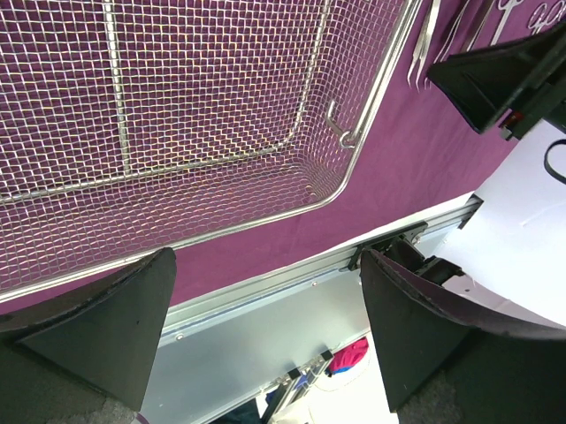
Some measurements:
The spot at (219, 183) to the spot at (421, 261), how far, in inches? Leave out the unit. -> 17.9
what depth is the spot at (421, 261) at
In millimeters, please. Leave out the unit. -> 621
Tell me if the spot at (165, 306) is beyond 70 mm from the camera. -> yep
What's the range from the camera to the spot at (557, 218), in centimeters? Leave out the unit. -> 69.1
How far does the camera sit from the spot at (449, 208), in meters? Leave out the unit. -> 0.740
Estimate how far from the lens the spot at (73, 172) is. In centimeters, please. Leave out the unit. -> 23.6
